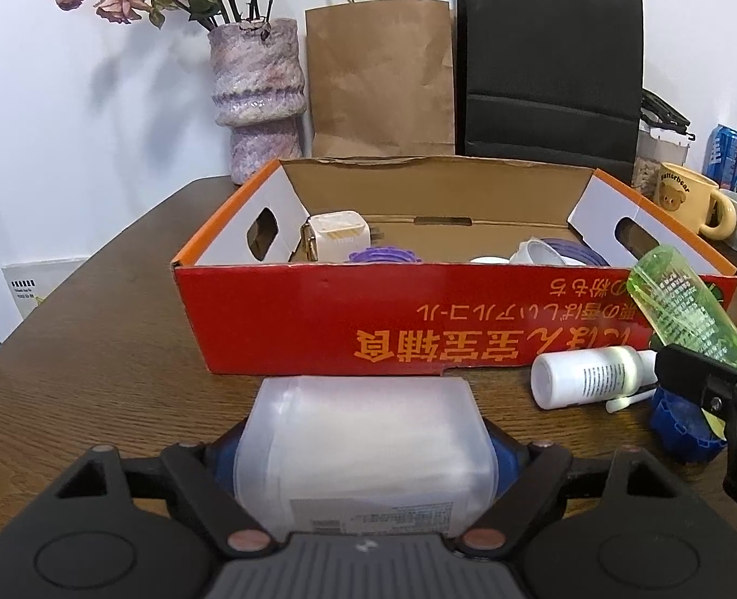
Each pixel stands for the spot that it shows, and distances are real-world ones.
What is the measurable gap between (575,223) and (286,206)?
0.958 feet

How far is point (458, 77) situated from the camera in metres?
0.49

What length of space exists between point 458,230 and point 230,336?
259 mm

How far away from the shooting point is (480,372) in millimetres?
213

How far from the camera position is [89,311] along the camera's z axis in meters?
0.29

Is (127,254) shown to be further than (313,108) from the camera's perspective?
No

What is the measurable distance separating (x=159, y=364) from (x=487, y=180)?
0.33 meters

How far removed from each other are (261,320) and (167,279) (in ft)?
0.60

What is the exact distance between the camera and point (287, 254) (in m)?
0.32

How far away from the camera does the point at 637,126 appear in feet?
1.42

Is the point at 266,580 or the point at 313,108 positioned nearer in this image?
the point at 266,580

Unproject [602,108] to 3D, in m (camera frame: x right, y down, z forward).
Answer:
(0.315, -0.264, 0.434)

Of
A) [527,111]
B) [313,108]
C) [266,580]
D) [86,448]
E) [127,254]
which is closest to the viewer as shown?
[266,580]

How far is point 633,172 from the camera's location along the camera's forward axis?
486mm

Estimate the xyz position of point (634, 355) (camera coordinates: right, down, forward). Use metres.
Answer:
(0.143, 0.028, 0.180)

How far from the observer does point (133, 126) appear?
612 millimetres

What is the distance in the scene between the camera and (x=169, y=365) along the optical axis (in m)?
0.23
